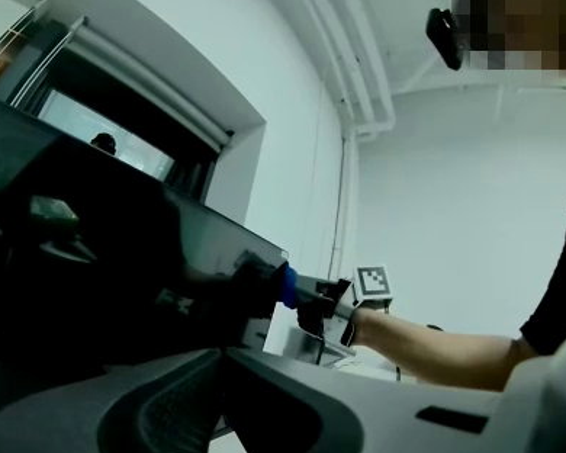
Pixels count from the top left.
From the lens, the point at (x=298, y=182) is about 108 cm away.
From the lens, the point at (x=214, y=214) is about 27 cm away.
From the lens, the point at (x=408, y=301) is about 160 cm away.
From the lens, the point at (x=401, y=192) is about 190 cm away.
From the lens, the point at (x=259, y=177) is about 78 cm away.
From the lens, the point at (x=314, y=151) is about 129 cm away.
